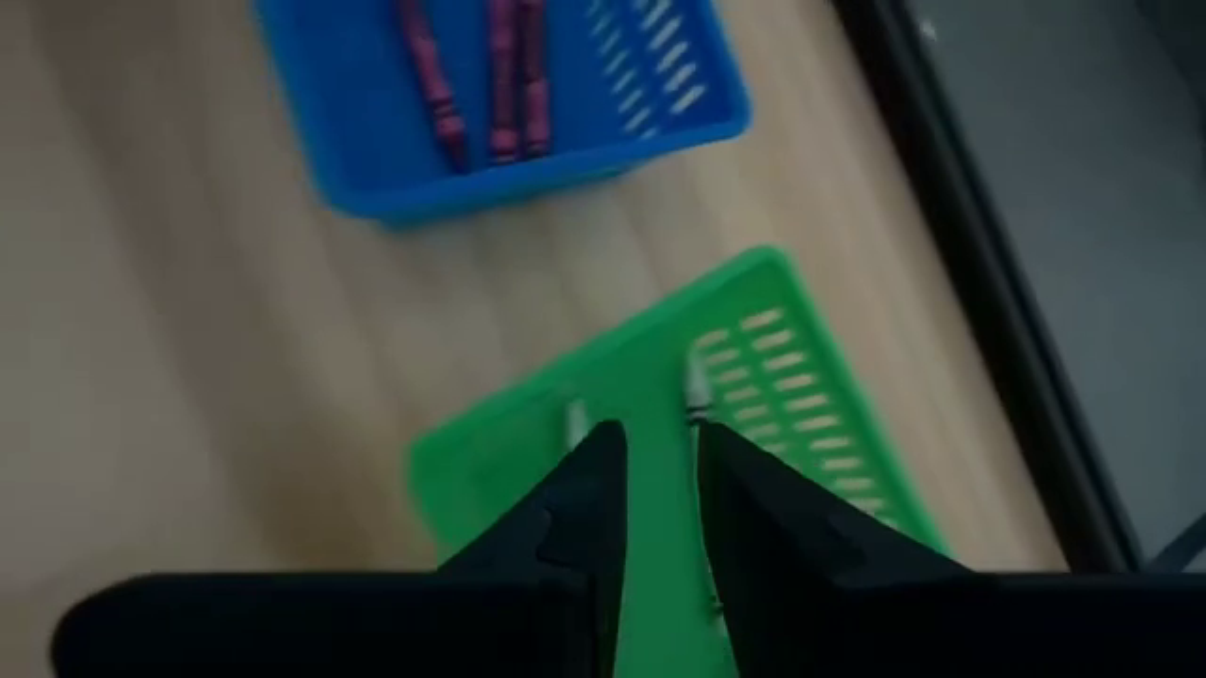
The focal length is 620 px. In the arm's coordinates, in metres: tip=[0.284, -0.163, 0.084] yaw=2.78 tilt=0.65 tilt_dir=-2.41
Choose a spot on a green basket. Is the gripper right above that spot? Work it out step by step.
Green basket: pixel (743, 317)
Spot straight below the gripper: (544, 459)
Error right in the image: about 0.051 m
Error up in the image: about 0.042 m
Image right, in the arm's axes = (cos(yaw), sin(yaw)) = (cos(2.78), sin(2.78)) = (-0.935, 0.354)
Image up, in the arm's axes = (-sin(yaw), cos(yaw)) = (-0.354, -0.935)
Move = error right * image right + error up * image up = 0.051 * (-0.935, 0.354) + 0.042 * (-0.354, -0.935) = (-0.063, -0.021) m
Target = tip + move = (0.284, -0.163) + (-0.063, -0.021) = (0.221, -0.184) m
Length of the move = sqrt((-0.063)^2 + (-0.021)^2) = 0.066 m
Lined up (within 0.02 m)? 0.066 >= 0.02, so no
